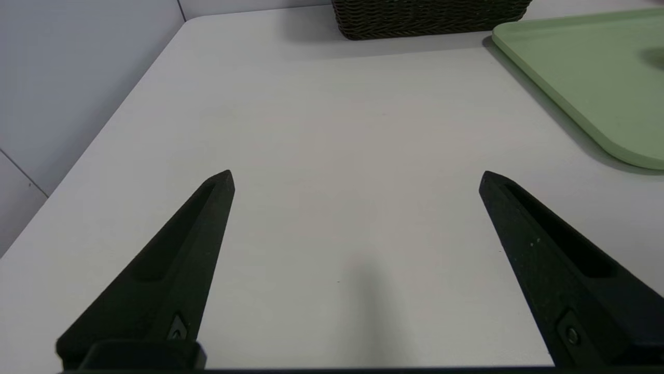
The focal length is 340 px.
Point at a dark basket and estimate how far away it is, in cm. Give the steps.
Position in the image: (370, 18)
Edges: (336, 19), (517, 19)
Apparent size = 517 - 336 = 181 px
Physical size ~ 23.0 cm
Depth = focal length * physical size / apparent size = 340 * 23.0 / 181 = 43.2 cm
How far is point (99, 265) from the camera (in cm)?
21.9
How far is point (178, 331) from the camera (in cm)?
7.5
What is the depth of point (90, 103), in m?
0.35
